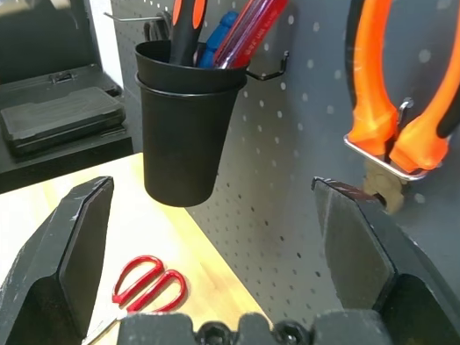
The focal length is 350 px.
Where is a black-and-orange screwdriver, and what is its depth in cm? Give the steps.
Position in the image: (185, 10)
Edge pixels: (173, 13), (203, 18)
Size in pixels = sqrt((203 - 173)^2 + (18 - 13)^2) = 30 px
True size ≈ 2.3 cm
Distance from the camera = focal length * true size / size in pixels = 350 * 2.3 / 30 = 26.8 cm
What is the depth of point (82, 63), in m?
1.528
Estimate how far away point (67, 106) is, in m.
1.052
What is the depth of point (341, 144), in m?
0.235
